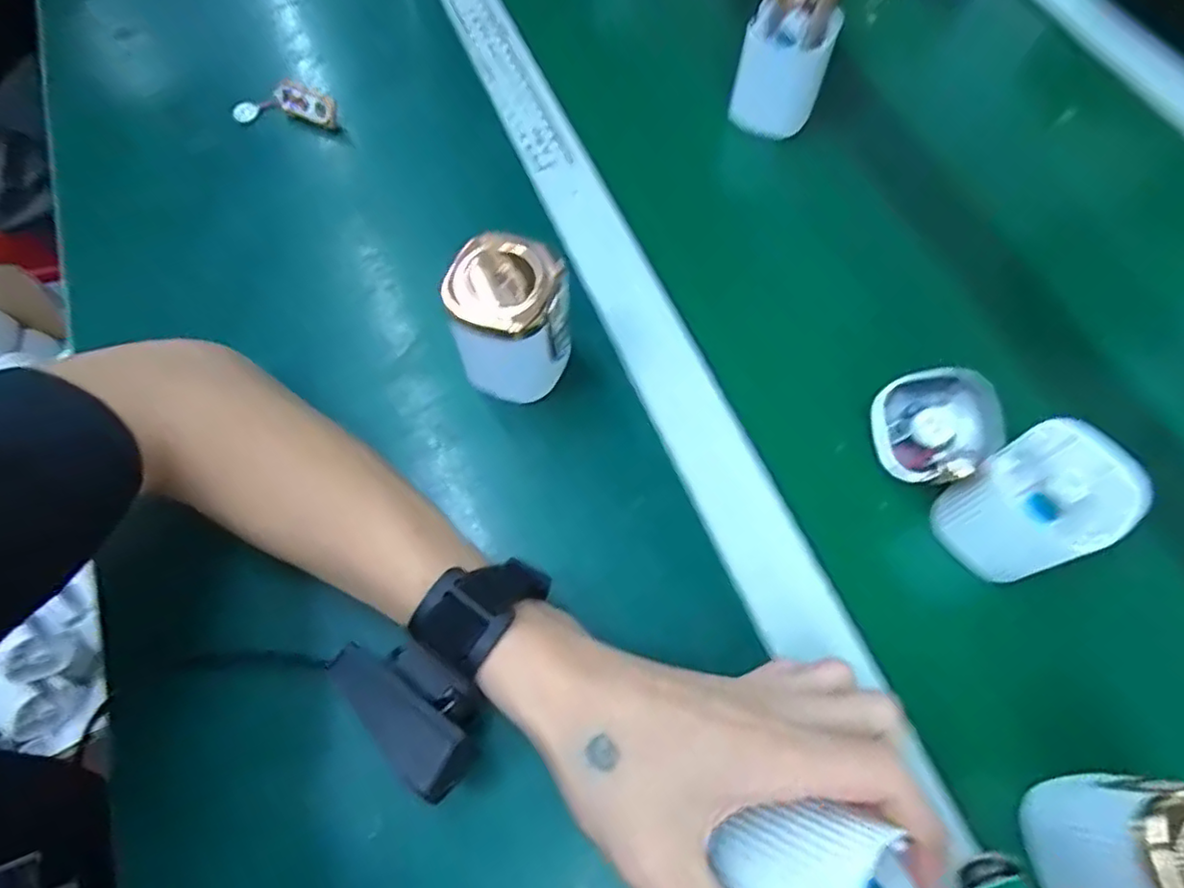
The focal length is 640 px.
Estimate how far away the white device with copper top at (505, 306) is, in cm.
33.4
